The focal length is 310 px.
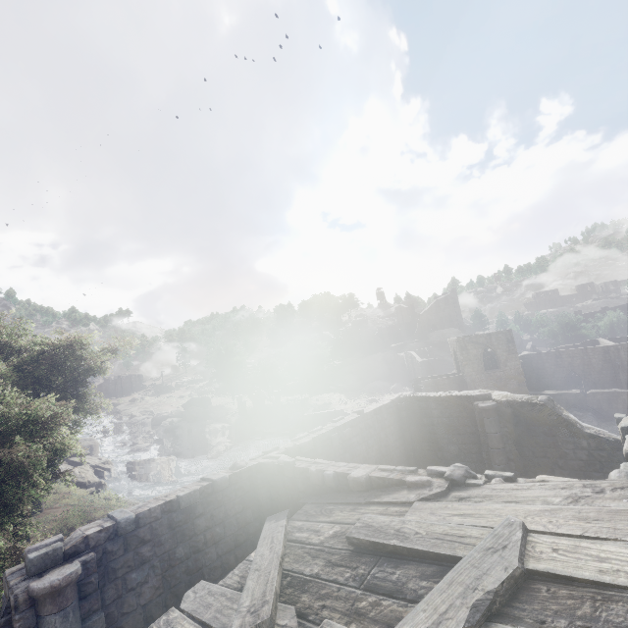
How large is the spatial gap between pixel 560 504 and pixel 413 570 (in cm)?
239

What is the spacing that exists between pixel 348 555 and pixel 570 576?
3.37m

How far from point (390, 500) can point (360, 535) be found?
134cm

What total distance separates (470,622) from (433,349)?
6593 centimetres

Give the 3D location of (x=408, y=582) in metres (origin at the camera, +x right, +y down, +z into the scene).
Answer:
(1.34, 3.81, 4.45)

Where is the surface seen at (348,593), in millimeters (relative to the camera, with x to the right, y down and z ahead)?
(526, 4213, 4738)

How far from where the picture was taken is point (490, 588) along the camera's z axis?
3.62 m

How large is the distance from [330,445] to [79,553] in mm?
8318

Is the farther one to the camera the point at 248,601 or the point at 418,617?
the point at 248,601

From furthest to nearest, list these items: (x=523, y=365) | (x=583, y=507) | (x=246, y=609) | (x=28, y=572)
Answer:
(x=523, y=365) → (x=28, y=572) → (x=246, y=609) → (x=583, y=507)

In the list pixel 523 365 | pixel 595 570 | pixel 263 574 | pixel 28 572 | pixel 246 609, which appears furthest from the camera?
pixel 523 365

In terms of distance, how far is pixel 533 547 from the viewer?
13.3 feet

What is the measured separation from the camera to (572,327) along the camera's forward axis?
222 ft

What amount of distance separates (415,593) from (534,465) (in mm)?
12460

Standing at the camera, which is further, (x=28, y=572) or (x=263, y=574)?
(x=28, y=572)

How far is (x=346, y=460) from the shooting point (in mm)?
13258

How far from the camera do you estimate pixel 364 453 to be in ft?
46.6

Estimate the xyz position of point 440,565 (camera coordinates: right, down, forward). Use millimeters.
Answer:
(1810, 3613, 4508)

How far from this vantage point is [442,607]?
3.67 m

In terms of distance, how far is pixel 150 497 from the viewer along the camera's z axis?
3048cm

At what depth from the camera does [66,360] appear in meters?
19.8

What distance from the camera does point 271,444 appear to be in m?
44.8

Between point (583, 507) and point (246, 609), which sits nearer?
point (583, 507)
